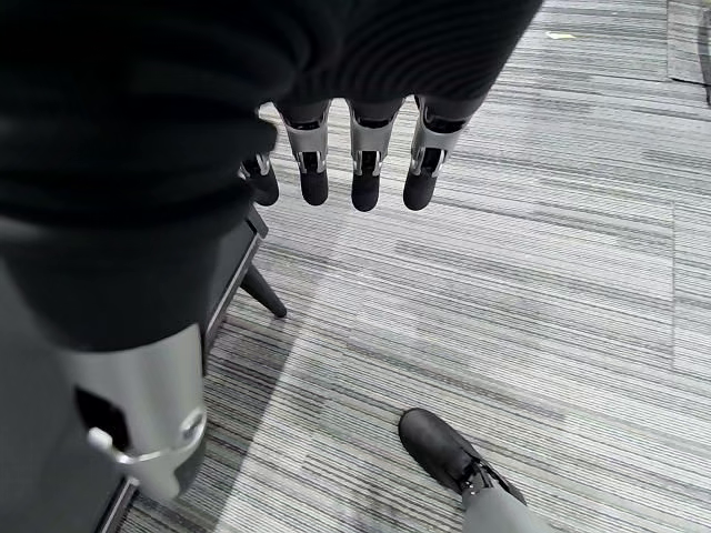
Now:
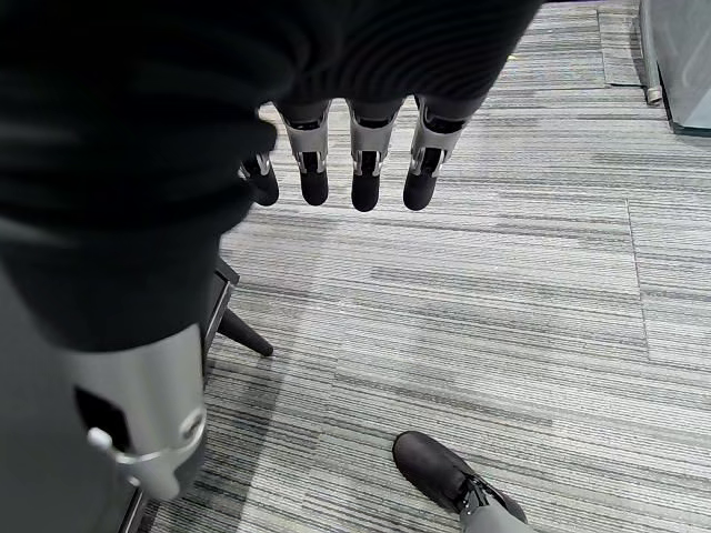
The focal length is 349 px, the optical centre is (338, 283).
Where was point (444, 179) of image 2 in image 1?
[484, 157]
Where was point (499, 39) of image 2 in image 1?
on the gripper
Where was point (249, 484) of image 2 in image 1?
[251, 439]
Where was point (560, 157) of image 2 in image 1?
[609, 148]
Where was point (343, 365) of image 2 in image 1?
[357, 336]
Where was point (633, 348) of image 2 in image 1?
[658, 354]
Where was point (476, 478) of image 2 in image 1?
[482, 461]
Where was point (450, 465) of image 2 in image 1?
[456, 446]
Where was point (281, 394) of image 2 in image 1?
[291, 357]
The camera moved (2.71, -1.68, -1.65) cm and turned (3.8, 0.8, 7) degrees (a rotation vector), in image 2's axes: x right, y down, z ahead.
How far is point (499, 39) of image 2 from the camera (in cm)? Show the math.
Same point in image 1: it moves with the camera, so can't triangulate
Depth: about 7.4 cm
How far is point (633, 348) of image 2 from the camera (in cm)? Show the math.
Same point in image 1: (658, 354)
Lens distortion: small
With the camera's turn undone = (658, 354) rotated by (-3.8, -0.8, -7) degrees = (661, 338)
Parallax in x = 661 - 633 = 28 px
Pixels from centre = 661 - 338 = 323 px
Depth = (focal length * move right - pixels from centre * move ahead) / parallax = (349 * 2.71 - 323 * (-1.65)) / 28 = (945.79 - (-532.95)) / 28 = 1478.74 / 28 = 52.8 cm
